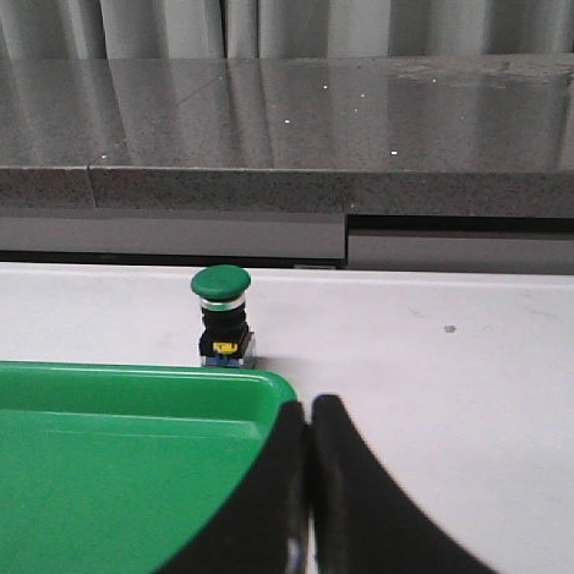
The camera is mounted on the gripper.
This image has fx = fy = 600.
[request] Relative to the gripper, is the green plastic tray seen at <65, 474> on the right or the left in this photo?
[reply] left
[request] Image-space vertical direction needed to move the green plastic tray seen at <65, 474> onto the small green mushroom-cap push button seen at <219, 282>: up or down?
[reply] up
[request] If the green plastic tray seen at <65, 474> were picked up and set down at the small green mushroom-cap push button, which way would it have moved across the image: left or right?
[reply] right
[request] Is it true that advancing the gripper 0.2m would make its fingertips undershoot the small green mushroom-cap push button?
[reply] yes
